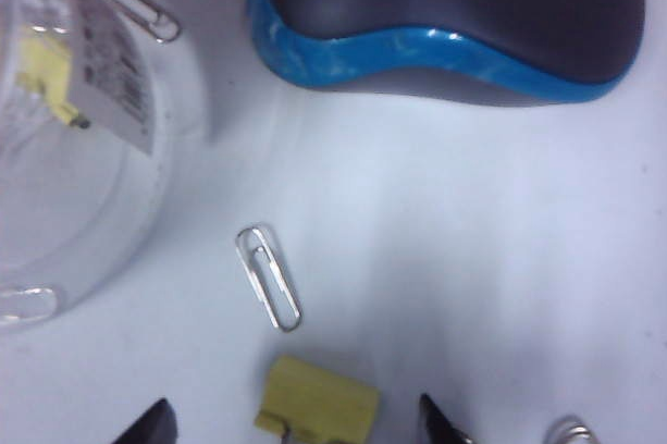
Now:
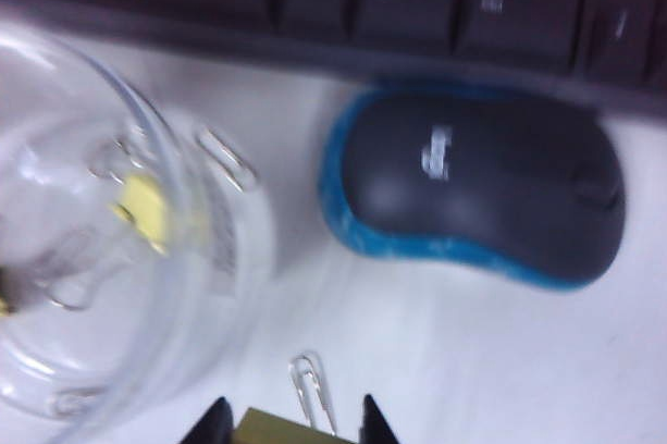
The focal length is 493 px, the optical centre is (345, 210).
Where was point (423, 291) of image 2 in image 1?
[397, 137]
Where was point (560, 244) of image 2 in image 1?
[562, 21]
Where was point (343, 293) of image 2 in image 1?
[296, 150]
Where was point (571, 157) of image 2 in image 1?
out of view
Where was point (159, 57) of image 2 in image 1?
out of view
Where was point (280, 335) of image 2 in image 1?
[222, 209]
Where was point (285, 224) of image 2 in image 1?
[216, 76]
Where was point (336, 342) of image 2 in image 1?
[293, 210]
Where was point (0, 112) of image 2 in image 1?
out of view
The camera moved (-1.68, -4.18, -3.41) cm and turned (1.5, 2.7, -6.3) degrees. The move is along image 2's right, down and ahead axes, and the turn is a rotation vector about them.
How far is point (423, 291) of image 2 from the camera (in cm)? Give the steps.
Same point in image 1: (397, 137)
Lens distortion: small
With the camera's turn undone = (397, 137) rotated by (-1.5, -2.7, 6.3) degrees = (380, 155)
Shift in y = 155 - 291 = -136 px
Pixels from centre = 155 - 210 = -55 px
Depth = (focal length × move down - pixels from centre × move ahead) / shift = (493 × (-4.18) - (-55) × (-3.41)) / (-136) = (-2060.74 - 187.55) / (-136) = -2248.29 / (-136) = 16.5 cm
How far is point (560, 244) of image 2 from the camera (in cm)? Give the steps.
Same point in image 1: (562, 21)
Lens distortion: small
With the camera's turn undone = (562, 21) rotated by (-1.5, -2.7, 6.3) degrees = (551, 62)
Shift in y = 62 - 244 = -182 px
Pixels from centre = 62 - 210 = -148 px
Depth = (focal length × move down - pixels from centre × move ahead) / shift = (493 × (-4.18) - (-148) × (-3.41)) / (-182) = (-2060.74 - 504.68) / (-182) = -2565.42 / (-182) = 14.1 cm
